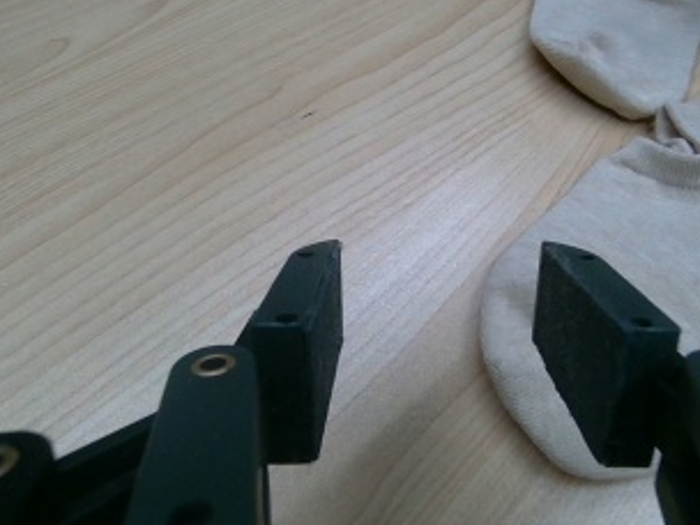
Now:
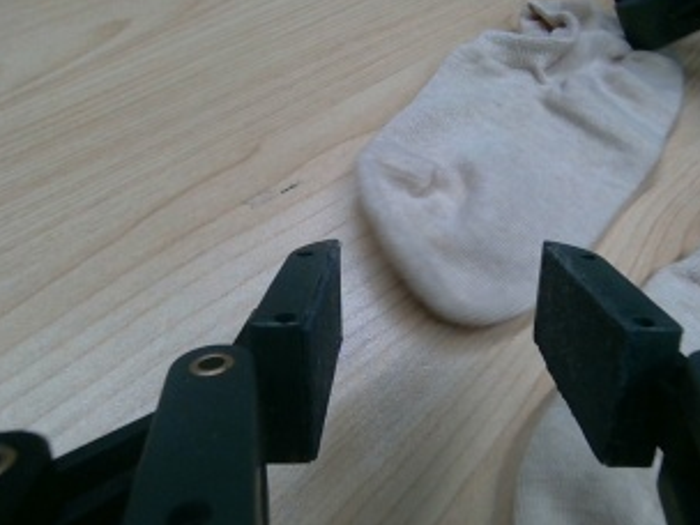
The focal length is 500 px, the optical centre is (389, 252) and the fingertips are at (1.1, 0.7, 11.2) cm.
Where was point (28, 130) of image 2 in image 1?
[100, 82]
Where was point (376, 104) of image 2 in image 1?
[376, 52]
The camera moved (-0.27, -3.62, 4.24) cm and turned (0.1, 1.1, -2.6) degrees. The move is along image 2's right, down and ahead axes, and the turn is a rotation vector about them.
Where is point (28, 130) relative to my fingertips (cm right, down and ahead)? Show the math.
Same point in image 1: (100, 82)
Lens distortion: small
With the camera's turn undone = (100, 82) rotated by (-0.1, -1.1, 2.6) degrees = (95, 68)
Disparity in x = 95 - 28 = 67 px
Pixels from centre = 95 - 389 = -294 px
Depth = (focal length * move right - pixels from centre * move ahead) / disparity = (500 * (-0.27) - (-294) * 4.24) / 67 = (-135 - (-1246.56)) / 67 = 1111.56 / 67 = 16.6 cm
Right of the camera = (x - centre x) * depth / focal length = (28 - 389) * 16.6 / 500 = -12.0 cm
Down from the camera = (y - centre y) * depth / focal length = (130 - 252) * 16.6 / 500 = -4.1 cm
Offset = (right, down, depth) - fingertips = (-12.0, -4.1, 16.6) - (1.1, 0.7, 11.2) = (-13.1, -4.8, 5.4) cm
Between the fingers? no
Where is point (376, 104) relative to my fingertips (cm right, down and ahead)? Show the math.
Same point in image 1: (376, 52)
Lens distortion: small
With the camera's turn undone = (376, 52) rotated by (-0.1, -1.1, 2.6) degrees = (375, 52)
Disparity in y = 52 - 104 = -52 px
Pixels from centre = 52 - 252 = -200 px
Depth = (focal length * move down - pixels from centre * move ahead) / disparity = (500 * (-3.62) - (-200) * 4.24) / (-52) = (-1810 - (-848)) / (-52) = -962 / (-52) = 18.5 cm
Right of the camera = (x - centre x) * depth / focal length = (376 - 389) * 18.5 / 500 = -0.5 cm
Down from the camera = (y - centre y) * depth / focal length = (104 - 252) * 18.5 / 500 = -5.5 cm
Offset = (right, down, depth) - fingertips = (-0.5, -5.5, 18.5) - (1.1, 0.7, 11.2) = (-1.6, -6.2, 7.3) cm
Between the fingers? no
